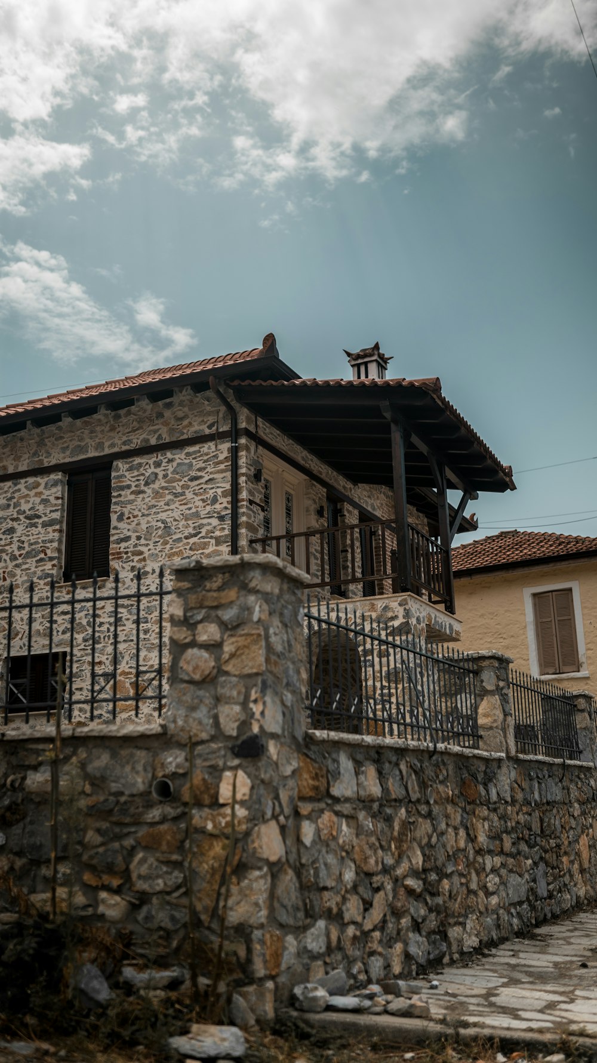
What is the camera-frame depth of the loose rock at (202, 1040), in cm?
414.5
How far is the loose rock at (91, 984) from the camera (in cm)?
458.6
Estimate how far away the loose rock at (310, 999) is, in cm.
475.4
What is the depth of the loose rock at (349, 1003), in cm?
482.4
